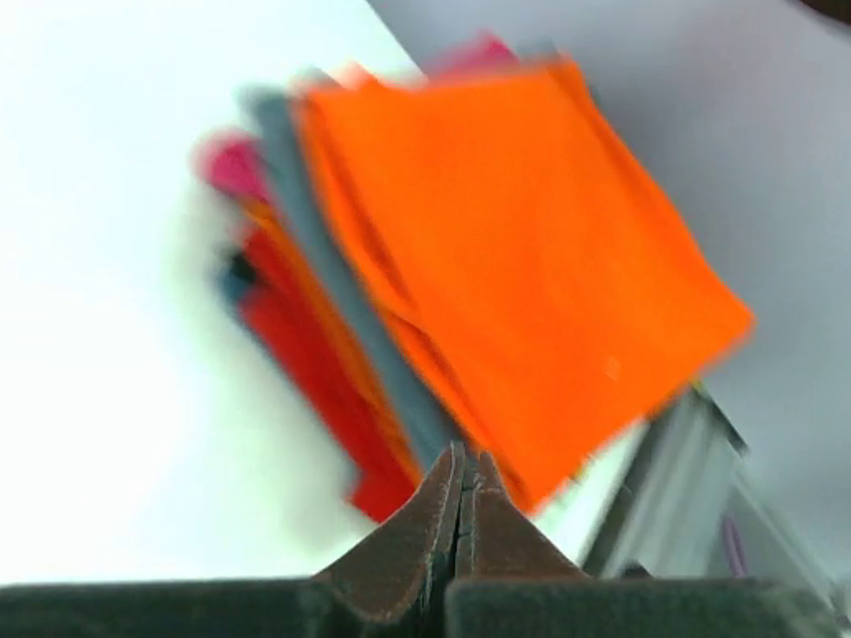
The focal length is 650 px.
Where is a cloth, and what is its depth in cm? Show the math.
Pixel: (543, 286)
Edge pixels: (403, 87), (634, 417)
Apparent size = sqrt((634 - 403)^2 + (417 - 87)^2) = 403 px
Actual size ≈ 18.6 cm
Distance = focal length * actual size / apparent size = 650 * 18.6 / 403 = 30.0 cm
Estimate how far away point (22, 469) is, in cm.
25.8
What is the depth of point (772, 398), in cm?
57.4
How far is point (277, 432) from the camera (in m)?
0.333
